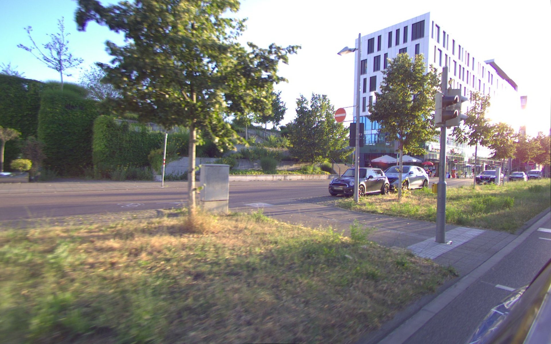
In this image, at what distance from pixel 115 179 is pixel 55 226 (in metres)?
13.6

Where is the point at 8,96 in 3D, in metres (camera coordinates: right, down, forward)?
(-18.90, -5.00, 20.47)

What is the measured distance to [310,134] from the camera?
85.6ft

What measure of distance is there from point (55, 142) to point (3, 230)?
1747 cm

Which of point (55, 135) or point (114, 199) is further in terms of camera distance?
point (55, 135)

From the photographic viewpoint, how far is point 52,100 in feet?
64.8

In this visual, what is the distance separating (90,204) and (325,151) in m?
19.7

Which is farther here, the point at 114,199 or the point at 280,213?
the point at 114,199

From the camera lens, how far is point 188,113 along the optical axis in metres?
5.83

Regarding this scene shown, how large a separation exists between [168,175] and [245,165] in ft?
23.3

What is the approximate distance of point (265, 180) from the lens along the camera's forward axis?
71.3ft

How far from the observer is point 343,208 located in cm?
1018

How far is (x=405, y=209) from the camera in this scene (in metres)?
9.28

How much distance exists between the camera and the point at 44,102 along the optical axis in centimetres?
1947

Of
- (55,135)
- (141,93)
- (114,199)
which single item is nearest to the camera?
(141,93)

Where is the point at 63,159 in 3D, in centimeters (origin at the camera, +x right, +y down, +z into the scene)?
(-1482, -63, 2024)

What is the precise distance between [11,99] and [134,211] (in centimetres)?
2010

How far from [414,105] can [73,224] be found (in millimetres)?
12047

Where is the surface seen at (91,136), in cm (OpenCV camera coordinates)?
(-1326, -228, 2101)

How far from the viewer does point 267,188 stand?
16.7 m

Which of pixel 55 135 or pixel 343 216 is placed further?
pixel 55 135

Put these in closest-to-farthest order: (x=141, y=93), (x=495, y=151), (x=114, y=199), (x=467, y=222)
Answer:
(x=141, y=93) → (x=467, y=222) → (x=114, y=199) → (x=495, y=151)

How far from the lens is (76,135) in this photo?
2061 centimetres
